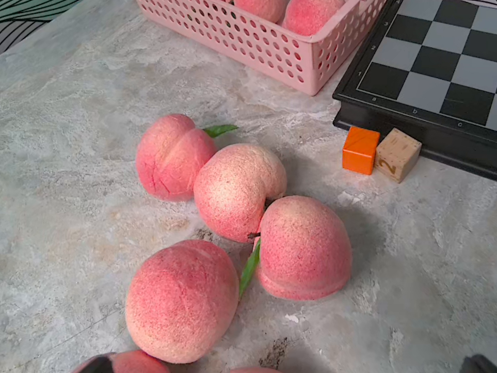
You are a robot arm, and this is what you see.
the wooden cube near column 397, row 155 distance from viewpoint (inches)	12
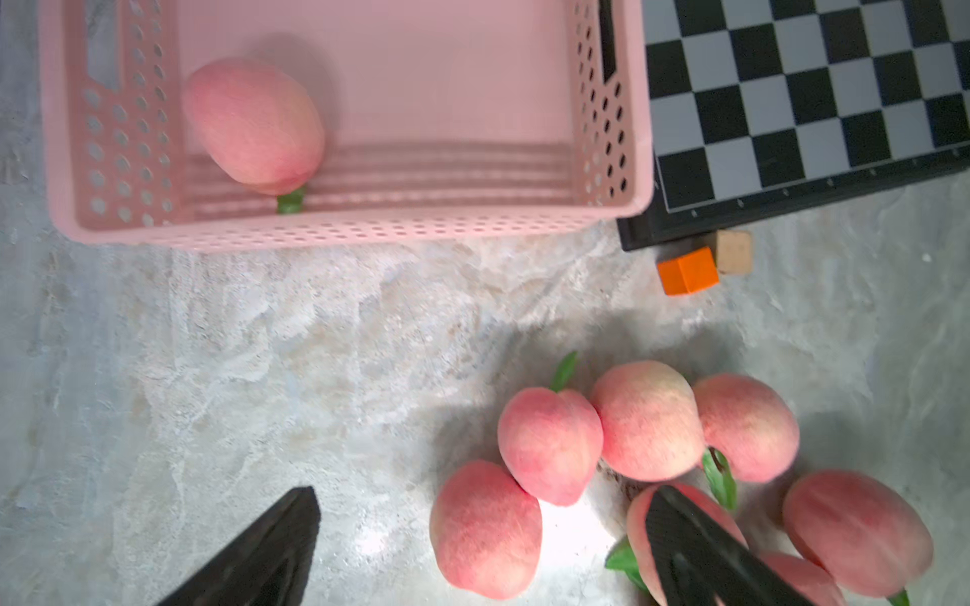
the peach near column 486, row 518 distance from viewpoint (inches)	9
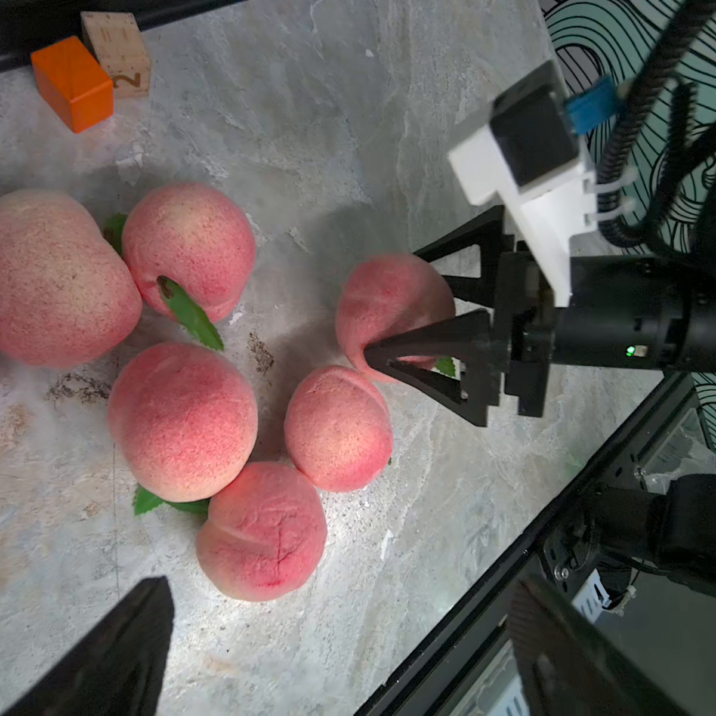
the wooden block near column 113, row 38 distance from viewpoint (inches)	10
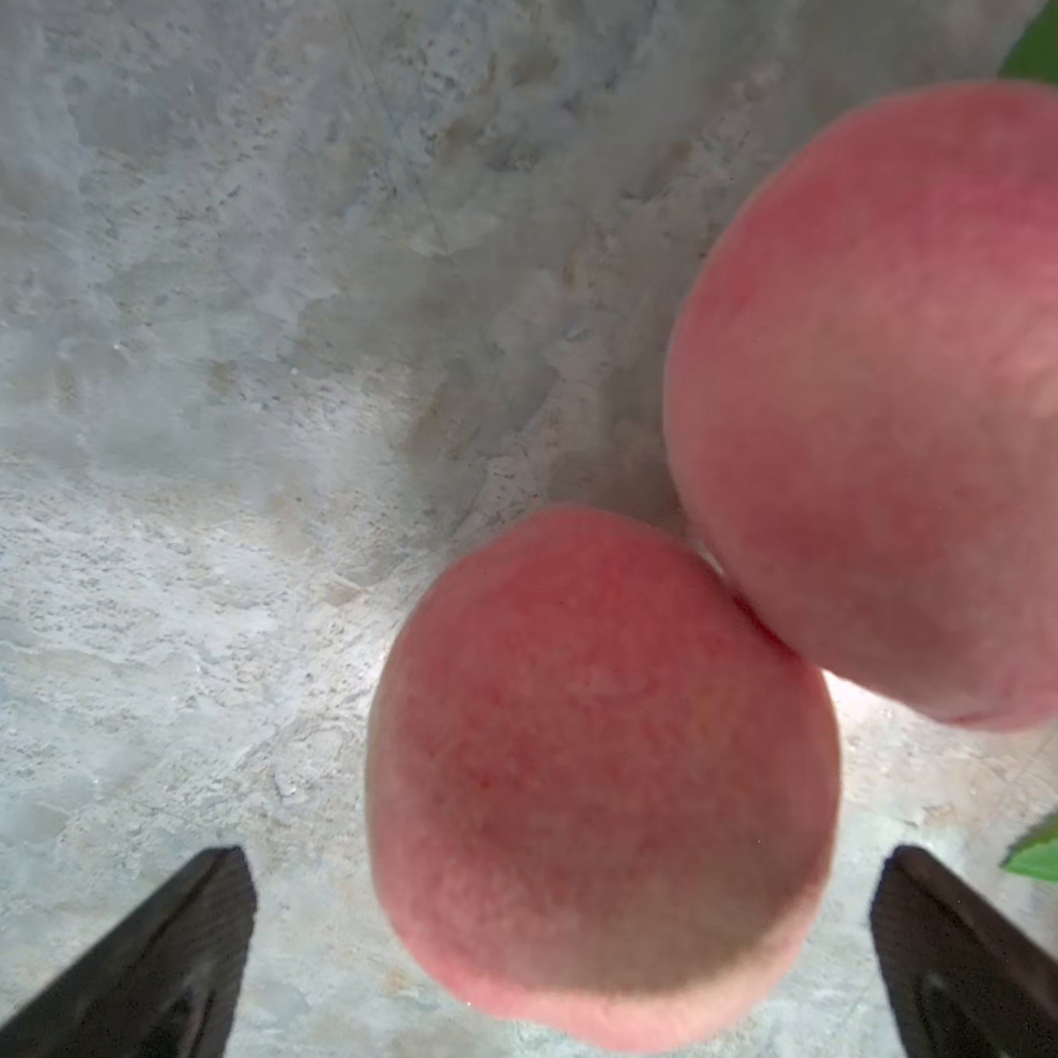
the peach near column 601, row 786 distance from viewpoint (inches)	3
